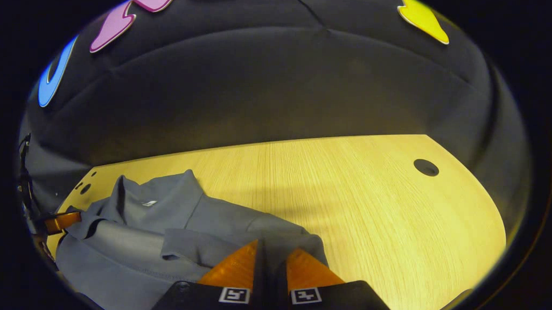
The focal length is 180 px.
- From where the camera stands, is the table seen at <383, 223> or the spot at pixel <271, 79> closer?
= table seen at <383, 223>
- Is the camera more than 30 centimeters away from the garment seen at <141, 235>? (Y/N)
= N.
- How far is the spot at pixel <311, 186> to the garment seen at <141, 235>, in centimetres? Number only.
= 23.9
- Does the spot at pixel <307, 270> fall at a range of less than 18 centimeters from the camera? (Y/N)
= Y.
